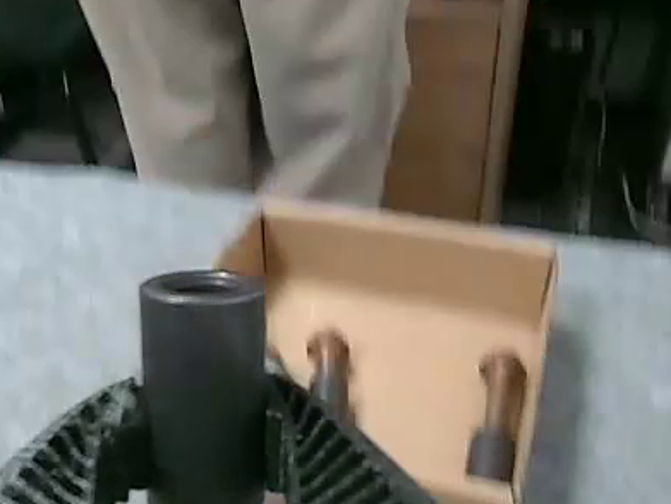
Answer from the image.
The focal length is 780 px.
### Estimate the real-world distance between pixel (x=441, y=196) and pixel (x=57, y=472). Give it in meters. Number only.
1.077

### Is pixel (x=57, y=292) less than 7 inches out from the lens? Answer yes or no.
No

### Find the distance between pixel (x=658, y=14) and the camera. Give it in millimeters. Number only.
1249

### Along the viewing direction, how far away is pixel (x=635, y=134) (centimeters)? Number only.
134.3

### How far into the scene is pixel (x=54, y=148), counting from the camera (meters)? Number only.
1.701

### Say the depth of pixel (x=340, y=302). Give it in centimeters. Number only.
40.3

